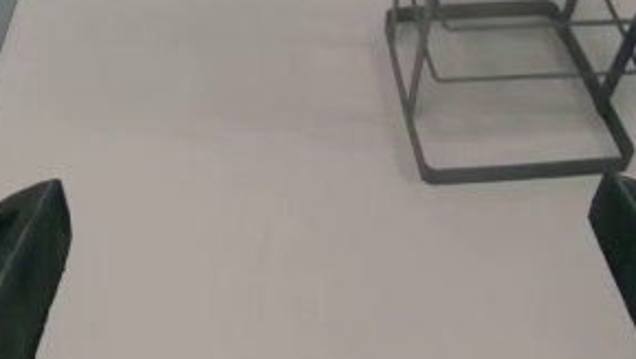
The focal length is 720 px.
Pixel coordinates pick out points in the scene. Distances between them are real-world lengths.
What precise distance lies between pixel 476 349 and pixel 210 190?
171 millimetres

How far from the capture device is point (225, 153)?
436mm

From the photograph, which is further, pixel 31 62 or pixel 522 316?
pixel 31 62

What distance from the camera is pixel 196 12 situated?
21.42 inches

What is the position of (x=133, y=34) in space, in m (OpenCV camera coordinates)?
(-0.133, -0.104, 0.523)

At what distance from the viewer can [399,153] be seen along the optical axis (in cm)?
43.7

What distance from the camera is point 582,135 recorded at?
45.0 cm

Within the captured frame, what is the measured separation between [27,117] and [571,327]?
0.344m

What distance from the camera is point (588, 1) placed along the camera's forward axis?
0.558 m

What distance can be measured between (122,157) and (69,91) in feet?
0.259

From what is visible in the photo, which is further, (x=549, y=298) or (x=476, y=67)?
(x=476, y=67)

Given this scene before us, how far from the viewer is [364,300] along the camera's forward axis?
36.2 centimetres

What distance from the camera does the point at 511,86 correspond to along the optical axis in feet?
1.579

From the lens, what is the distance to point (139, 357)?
337 mm

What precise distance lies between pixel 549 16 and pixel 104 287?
0.367 meters

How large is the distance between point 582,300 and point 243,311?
169 millimetres

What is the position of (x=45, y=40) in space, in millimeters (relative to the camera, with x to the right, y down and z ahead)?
(-196, -99, 518)

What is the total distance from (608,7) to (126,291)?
0.400 metres

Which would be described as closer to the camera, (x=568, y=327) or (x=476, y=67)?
(x=568, y=327)

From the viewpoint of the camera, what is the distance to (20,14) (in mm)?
542

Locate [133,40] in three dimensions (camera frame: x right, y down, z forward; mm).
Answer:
(-132, -98, 518)
